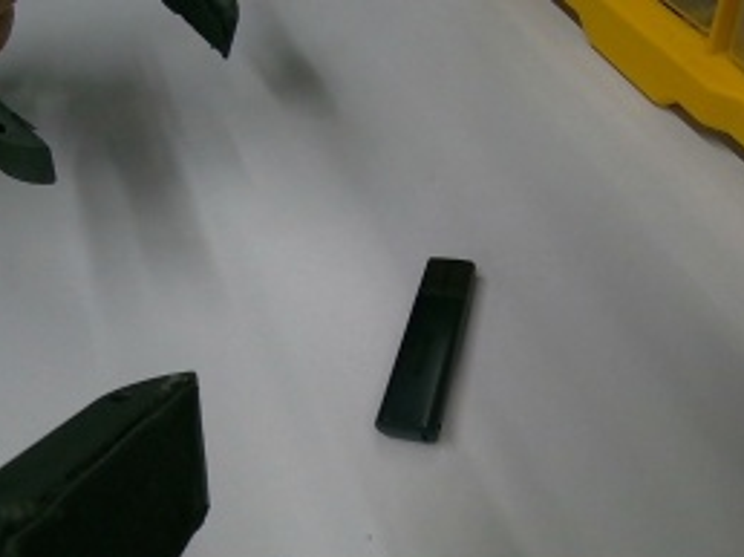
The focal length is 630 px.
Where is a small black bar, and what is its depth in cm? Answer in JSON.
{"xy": [413, 396], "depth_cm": 18.0}
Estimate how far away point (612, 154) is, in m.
0.233
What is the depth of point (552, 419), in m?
0.181
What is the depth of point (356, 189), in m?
0.240
